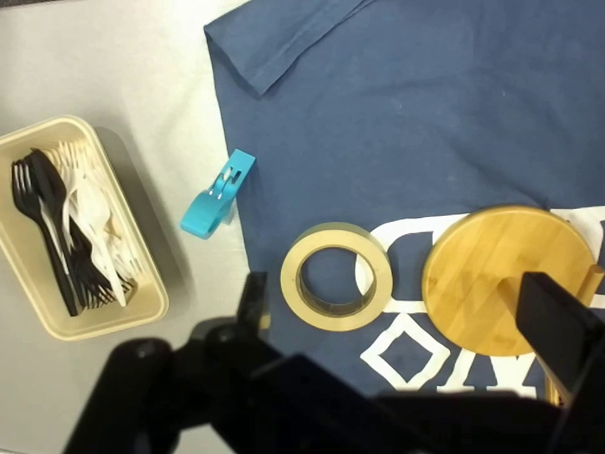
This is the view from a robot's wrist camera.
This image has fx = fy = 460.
How far away from the viewer does the tape at (291,277) sit? I need it in cm. Number only.
Answer:
47.5
How much larger is the depth of the point at (50,389) than that of the point at (44,321)? I need it in cm. Number only.
Answer:
10.5
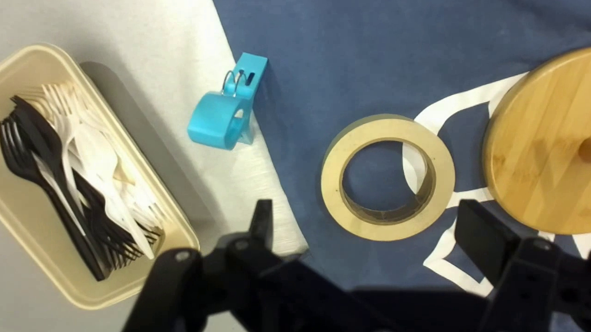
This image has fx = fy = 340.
How far away from the viewer does the point at (111,159) sit? I need it in cm. Number only.
Answer:
31.6
How much larger is the depth of the blue T-shirt at (370,68) than that of the light-blue clip at (212,117)? I need it in cm. Number only.
Answer:
9.6
